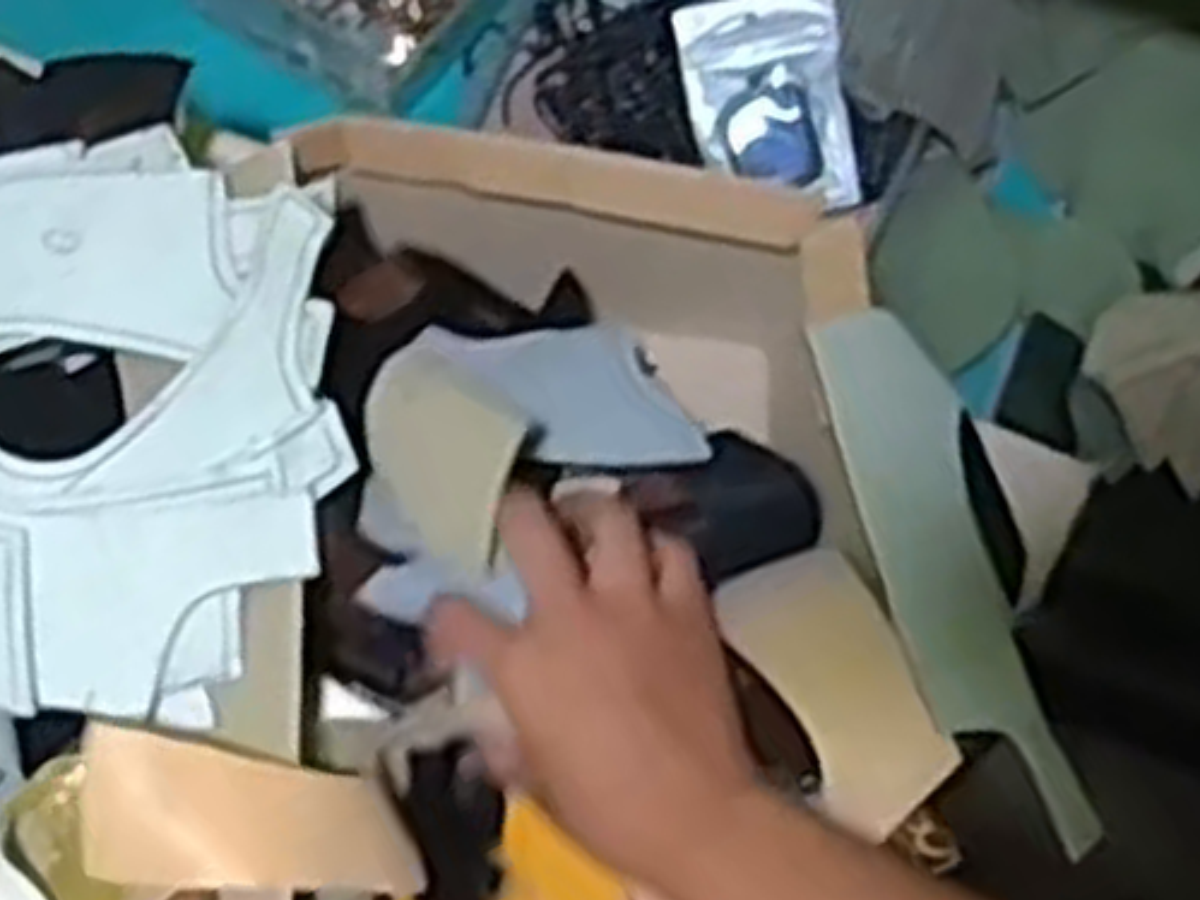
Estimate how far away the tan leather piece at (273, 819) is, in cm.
55.3
